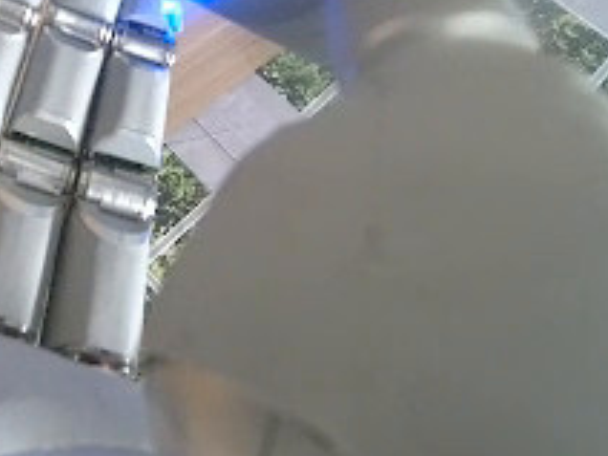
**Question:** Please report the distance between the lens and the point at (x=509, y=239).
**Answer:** 6.5 centimeters from the camera.

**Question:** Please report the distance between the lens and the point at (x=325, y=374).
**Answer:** 5.8 centimeters from the camera.

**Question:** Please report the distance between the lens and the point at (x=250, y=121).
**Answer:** 76.1 centimeters from the camera.

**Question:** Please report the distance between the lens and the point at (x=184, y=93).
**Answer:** 64.3 centimeters from the camera.

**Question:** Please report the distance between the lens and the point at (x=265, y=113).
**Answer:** 77.1 centimeters from the camera.

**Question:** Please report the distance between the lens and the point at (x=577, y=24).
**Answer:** 97.2 centimeters from the camera.

